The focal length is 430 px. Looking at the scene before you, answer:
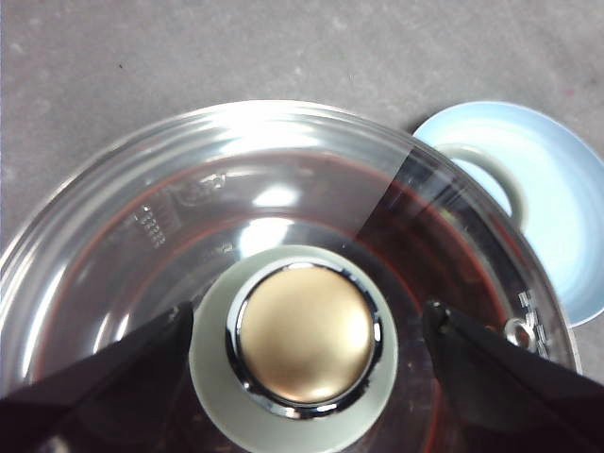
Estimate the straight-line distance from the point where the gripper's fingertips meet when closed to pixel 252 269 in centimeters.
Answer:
2.4

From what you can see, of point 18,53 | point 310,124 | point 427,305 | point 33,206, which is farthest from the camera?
point 18,53

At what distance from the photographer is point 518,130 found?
0.40 meters

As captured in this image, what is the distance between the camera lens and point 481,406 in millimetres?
98

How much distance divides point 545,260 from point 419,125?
15.8 cm

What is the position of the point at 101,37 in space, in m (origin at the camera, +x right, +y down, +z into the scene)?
(-0.185, -0.169, 0.383)

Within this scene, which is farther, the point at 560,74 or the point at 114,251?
the point at 560,74

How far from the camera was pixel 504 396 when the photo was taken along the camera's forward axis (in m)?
0.09

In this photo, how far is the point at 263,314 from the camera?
0.417 feet

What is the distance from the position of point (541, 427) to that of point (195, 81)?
1.214ft

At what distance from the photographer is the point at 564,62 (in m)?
0.44

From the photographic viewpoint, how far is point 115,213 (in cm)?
19.7

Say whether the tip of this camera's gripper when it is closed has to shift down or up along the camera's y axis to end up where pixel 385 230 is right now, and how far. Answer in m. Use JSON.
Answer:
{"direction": "up", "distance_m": 0.025}

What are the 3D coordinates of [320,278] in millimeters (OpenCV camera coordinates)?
(4, 16, 134)

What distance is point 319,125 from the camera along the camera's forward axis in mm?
225

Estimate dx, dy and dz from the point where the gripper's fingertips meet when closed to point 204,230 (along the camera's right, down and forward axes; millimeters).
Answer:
(-56, -25, 96)

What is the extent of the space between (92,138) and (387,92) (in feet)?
0.85

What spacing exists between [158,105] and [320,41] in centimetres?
16.5

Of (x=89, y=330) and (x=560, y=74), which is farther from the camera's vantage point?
(x=560, y=74)

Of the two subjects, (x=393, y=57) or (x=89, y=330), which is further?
(x=393, y=57)

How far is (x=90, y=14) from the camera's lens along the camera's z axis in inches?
15.39

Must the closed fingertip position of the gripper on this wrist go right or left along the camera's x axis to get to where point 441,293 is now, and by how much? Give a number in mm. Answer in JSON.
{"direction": "right", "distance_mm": 69}

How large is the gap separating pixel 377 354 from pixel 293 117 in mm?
136

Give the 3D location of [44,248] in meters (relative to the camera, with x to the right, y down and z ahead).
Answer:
(-0.110, 0.009, 0.179)

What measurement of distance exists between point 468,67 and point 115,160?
356mm

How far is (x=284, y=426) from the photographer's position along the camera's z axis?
122 mm

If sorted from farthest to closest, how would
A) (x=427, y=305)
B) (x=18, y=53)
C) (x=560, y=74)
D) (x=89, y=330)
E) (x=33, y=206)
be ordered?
(x=560, y=74) > (x=18, y=53) > (x=33, y=206) > (x=89, y=330) > (x=427, y=305)
